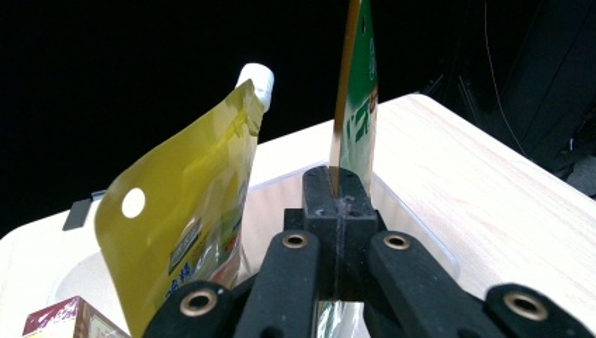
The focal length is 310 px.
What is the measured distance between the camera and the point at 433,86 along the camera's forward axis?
1300 millimetres

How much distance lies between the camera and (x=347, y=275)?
80 millimetres

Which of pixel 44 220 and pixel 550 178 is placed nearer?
pixel 550 178

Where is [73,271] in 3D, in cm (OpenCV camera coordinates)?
(-15.2, 6.9, 20.6)

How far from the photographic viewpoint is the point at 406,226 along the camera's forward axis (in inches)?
8.54

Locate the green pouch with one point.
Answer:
[359,120]

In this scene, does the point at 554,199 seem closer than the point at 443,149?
Yes

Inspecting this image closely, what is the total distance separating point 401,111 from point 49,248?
48.3 centimetres

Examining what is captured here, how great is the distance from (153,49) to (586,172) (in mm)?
1598

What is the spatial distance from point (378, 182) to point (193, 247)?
16.6 cm

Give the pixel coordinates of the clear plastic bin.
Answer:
[413, 233]

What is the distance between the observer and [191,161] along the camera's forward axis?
0.091m

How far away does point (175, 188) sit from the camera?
0.279ft

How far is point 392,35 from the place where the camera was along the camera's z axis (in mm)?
1119

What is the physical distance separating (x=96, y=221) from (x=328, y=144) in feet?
1.225

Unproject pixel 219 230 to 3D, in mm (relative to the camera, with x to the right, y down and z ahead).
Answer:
(-32, 25, 127)

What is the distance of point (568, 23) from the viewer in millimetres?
932

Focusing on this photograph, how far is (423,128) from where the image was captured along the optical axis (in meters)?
0.427

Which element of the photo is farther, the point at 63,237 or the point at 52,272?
the point at 63,237
